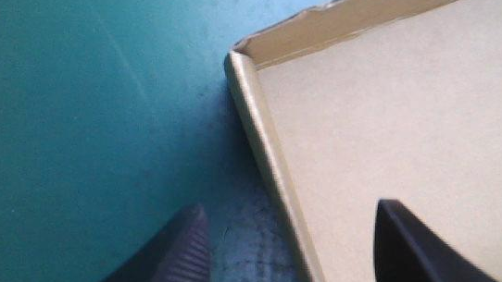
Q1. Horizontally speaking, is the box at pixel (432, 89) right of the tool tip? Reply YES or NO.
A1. YES

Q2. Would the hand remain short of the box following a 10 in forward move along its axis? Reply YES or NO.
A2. NO

